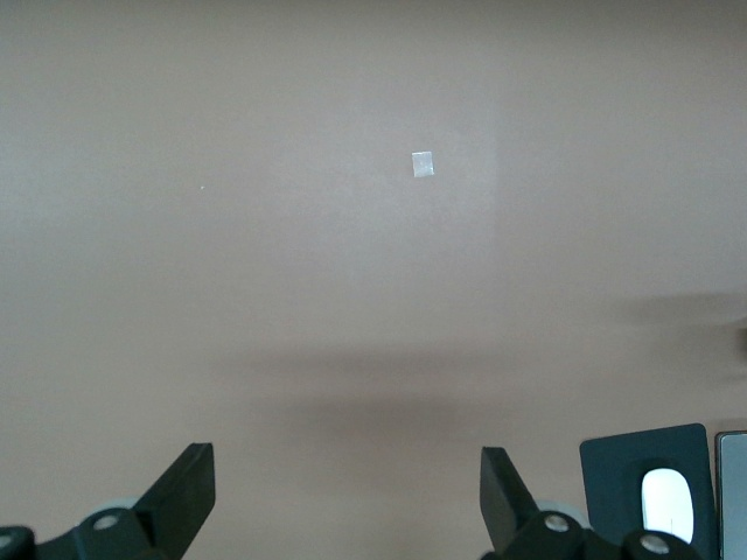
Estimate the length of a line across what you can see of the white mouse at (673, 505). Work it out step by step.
True size ≈ 6.0 cm
Edges: (642, 507), (691, 504)
Size in pixels = √((691 - 642)² + (507 - 504)²) = 49 px
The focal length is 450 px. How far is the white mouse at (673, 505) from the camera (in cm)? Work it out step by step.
Depth = focal length × true size / size in pixels = 450 × 6.0 / 49 = 55.1 cm
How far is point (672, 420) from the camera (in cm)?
57.6
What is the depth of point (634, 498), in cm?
58.4
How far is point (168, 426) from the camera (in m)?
0.595
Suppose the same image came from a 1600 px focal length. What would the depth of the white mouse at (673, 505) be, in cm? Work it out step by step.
Depth = focal length × true size / size in pixels = 1600 × 6.0 / 49 = 195.9 cm
